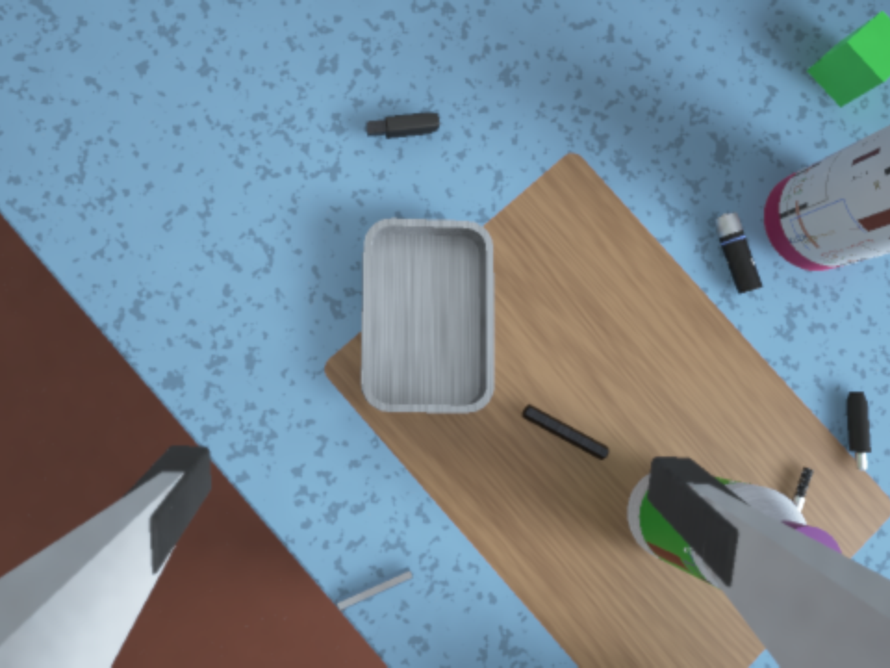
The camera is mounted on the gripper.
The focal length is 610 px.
Operator: How far must the end effector move forward until its tips are level with the plug located at 859,427?
Robot: Approx. 23.6 cm.
Operator: How far must the end effector move forward until its tips are level with the battery?
Robot: Approx. 26.1 cm.
Operator: How far must the end effector move forward until its tips are level with the tray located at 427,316?
Robot: Approx. 24.5 cm.
Operator: How far must the end effector move forward until its tips are level with the driver bit located at 375,589?
Robot: Approx. 19.3 cm.
Operator: How far must the end effector move forward until its tips are level with the bottle located at 883,190?
Robot: Approx. 19.6 cm.
Operator: How far must the end effector move forward until its tips are level with the bolt?
Robot: Approx. 22.7 cm.
Operator: How much left-right adjustment before the fingers are lined up with the driver bit located at 566,433?
Robot: Around 9.8 cm to the right.
